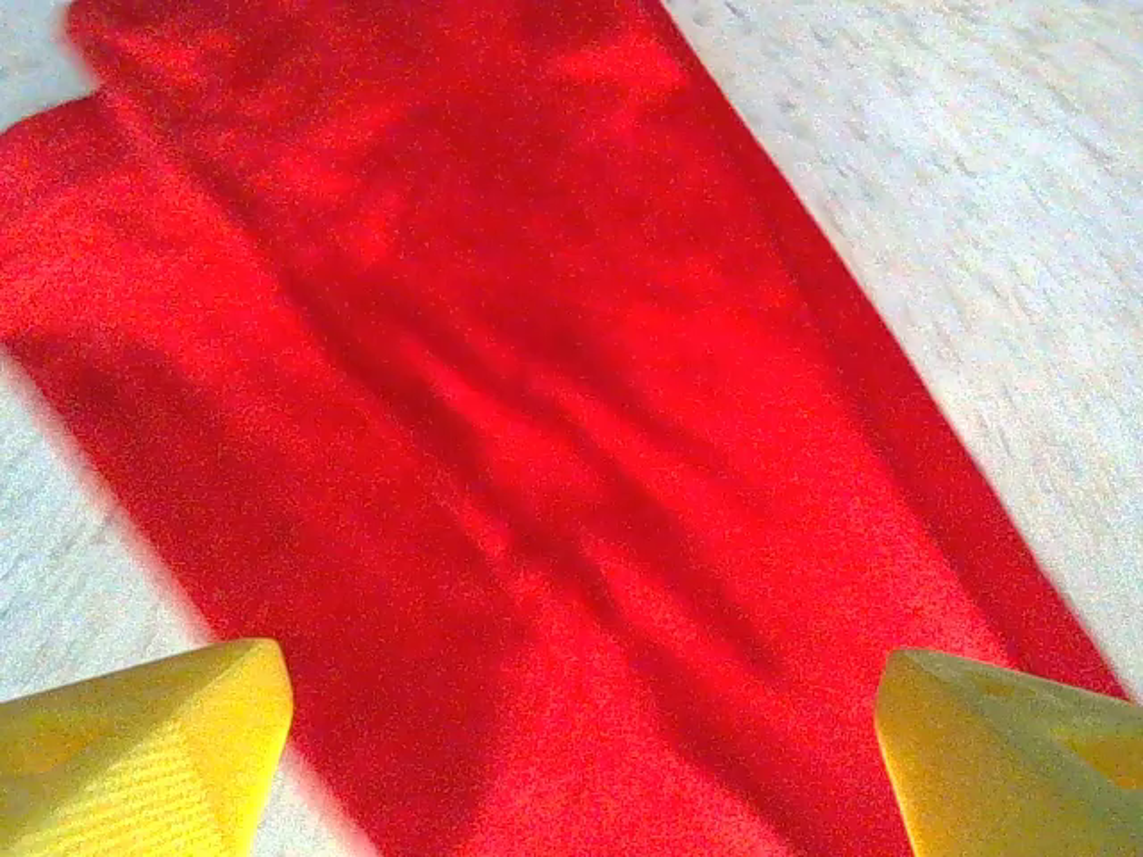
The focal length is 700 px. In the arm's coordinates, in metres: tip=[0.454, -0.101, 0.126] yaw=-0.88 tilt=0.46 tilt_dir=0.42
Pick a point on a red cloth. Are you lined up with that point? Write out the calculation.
Red cloth: pixel (434, 316)
Where the gripper would land: (534, 532)
Error right in the image ≈ -0.028 m
Error up in the image ≈ 0.062 m
Image right, in the arm's axes = (cos(yaw), sin(yaw)) = (cos(-0.88), sin(-0.88)) = (0.637, -0.771)
Image up, in the arm's axes = (-sin(yaw), cos(yaw)) = (0.771, 0.637)
Move = error right * image right + error up * image up = -0.028 * (0.637, -0.771) + 0.062 * (0.771, 0.637) = (0.030, 0.061) m
New position = tip + move = (0.454, -0.101) + (0.030, 0.061) = (0.484, -0.040) m
Length of the move = sqrt(0.030^2 + 0.061^2) = 0.068 m
Lined up (within 0.02 m)? 0.068 >= 0.02, so no
